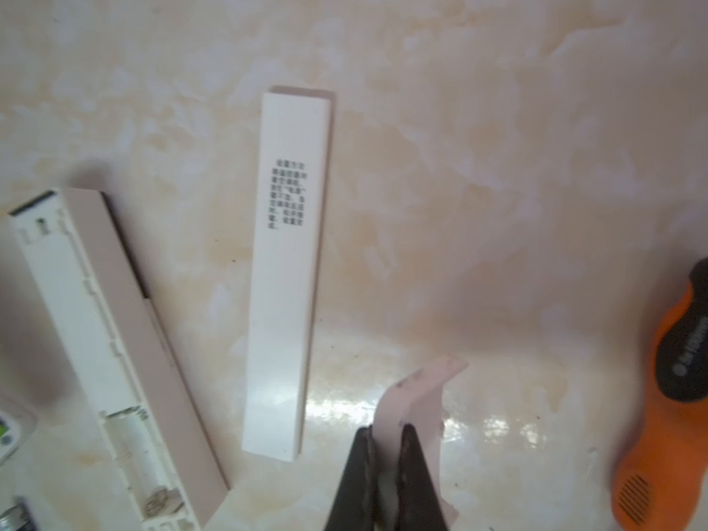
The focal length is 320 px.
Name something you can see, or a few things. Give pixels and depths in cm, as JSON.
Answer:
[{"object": "long white open-backed remote", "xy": [112, 354], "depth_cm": 14.4}, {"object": "beige marbled tabletop", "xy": [569, 128], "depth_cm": 11.2}]

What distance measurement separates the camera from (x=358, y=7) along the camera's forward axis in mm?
125

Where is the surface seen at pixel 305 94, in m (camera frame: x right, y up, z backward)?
(-0.020, 0.067, -0.135)

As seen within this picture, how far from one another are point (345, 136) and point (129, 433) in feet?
0.51

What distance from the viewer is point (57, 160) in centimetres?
16.7

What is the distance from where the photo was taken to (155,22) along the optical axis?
0.15 meters

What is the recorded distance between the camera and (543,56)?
0.11m

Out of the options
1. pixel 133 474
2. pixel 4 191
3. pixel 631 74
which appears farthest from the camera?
pixel 4 191

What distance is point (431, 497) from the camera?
0.06 meters

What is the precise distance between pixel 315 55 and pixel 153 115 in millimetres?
79

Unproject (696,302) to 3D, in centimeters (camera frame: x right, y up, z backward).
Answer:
(11.1, -1.1, -9.3)

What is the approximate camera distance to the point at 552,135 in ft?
0.37

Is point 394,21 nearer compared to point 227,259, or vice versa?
point 394,21

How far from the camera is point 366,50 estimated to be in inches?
4.98

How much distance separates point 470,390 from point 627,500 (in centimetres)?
6.5

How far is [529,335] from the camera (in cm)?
12.3

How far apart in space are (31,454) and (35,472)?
11 millimetres

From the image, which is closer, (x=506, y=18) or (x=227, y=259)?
(x=506, y=18)
